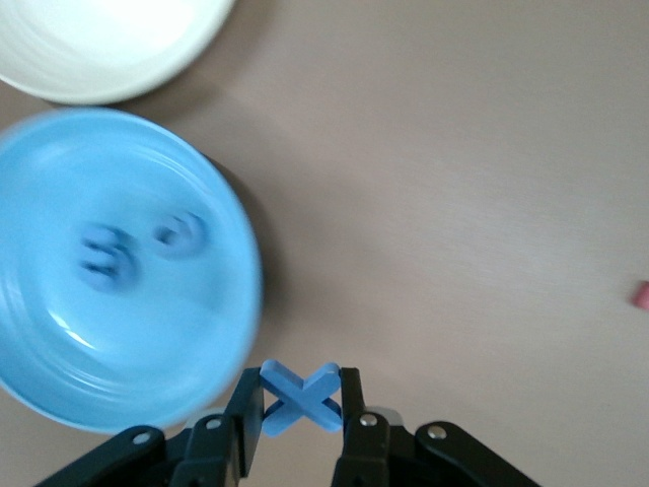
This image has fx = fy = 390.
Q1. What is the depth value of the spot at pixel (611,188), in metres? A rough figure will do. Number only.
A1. 0.23

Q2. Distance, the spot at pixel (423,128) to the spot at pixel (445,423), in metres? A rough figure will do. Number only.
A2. 0.17

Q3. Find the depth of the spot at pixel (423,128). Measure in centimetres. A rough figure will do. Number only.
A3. 23

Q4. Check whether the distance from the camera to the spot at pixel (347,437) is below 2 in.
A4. no

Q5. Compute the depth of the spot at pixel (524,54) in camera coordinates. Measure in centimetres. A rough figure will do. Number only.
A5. 22

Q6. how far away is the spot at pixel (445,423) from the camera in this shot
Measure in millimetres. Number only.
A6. 110

